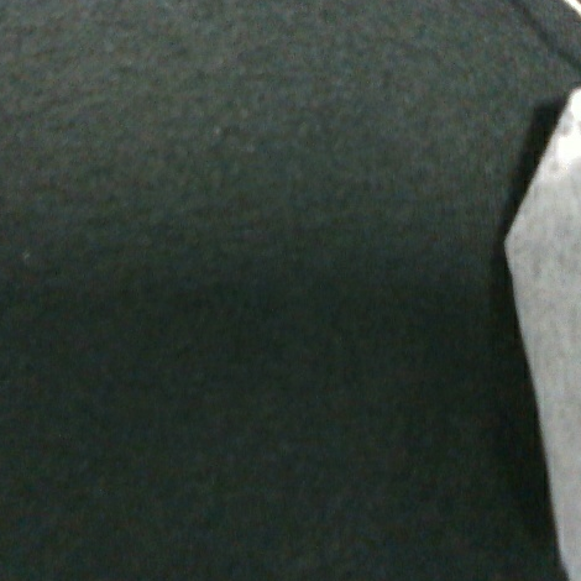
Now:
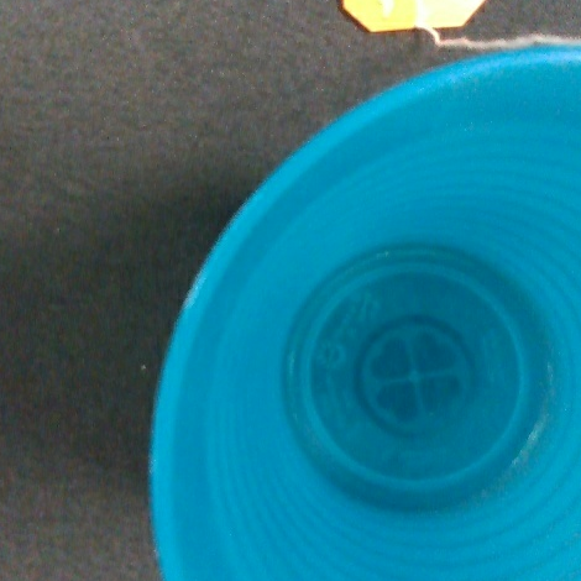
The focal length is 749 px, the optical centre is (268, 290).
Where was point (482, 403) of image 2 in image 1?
out of view
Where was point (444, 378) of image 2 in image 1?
out of view
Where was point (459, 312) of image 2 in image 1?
out of view
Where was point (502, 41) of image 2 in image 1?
out of view
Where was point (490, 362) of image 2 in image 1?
out of view
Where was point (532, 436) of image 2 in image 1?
out of view
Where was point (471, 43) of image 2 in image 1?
out of view
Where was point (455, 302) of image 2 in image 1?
out of view
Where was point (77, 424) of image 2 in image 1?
out of view
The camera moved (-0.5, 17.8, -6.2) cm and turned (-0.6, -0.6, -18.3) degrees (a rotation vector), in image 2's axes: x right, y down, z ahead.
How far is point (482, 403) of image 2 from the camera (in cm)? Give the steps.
Same point in image 1: out of view, so can't triangulate
Depth by eye ≈ 15.0 cm
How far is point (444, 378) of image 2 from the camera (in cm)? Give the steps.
Same point in image 1: out of view, so can't triangulate
Depth by eye ≈ 15.1 cm
